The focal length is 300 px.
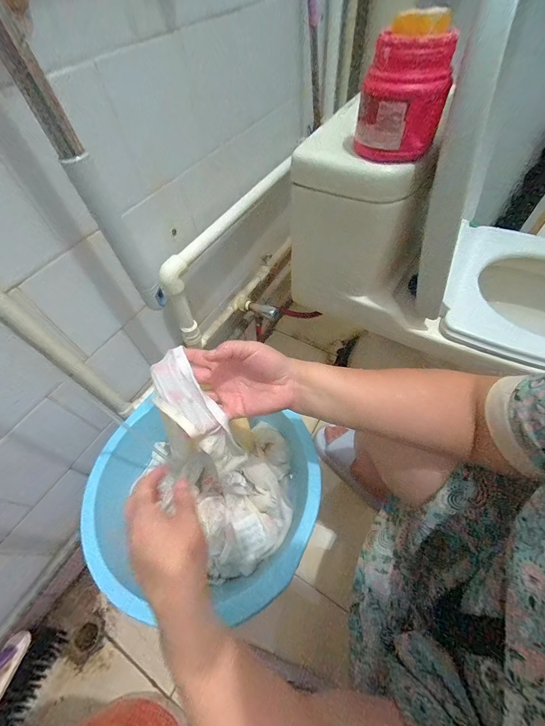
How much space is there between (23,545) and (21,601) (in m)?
0.113

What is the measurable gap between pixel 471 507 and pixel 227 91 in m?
0.958

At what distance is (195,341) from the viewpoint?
0.630 meters

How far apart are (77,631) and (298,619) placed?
0.482 meters

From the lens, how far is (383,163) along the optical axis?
0.377 meters

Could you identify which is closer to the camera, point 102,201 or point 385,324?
point 102,201

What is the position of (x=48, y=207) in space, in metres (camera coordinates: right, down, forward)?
(-0.266, -0.184, 0.350)

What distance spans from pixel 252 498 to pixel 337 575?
377 mm

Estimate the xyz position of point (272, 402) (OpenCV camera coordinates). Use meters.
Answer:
(0.000, 0.045, 0.332)

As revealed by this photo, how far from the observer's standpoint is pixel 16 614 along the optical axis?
1.753 ft

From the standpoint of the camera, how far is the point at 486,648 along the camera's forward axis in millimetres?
289

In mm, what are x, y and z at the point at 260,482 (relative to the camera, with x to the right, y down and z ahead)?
(-21, 204, 507)

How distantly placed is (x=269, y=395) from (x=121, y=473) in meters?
0.336

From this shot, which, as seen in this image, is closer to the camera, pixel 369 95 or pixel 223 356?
pixel 223 356

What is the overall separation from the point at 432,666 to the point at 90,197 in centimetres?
64.1

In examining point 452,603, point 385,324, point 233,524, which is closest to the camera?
point 452,603

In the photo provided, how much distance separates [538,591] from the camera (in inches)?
8.87

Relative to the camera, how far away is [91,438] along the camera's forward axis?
1.760ft

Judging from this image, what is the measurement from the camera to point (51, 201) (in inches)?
13.79

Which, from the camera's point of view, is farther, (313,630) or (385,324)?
(313,630)

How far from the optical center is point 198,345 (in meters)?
0.654

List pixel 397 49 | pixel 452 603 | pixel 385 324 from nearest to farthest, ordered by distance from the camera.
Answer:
pixel 397 49 → pixel 452 603 → pixel 385 324

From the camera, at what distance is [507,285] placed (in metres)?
0.649
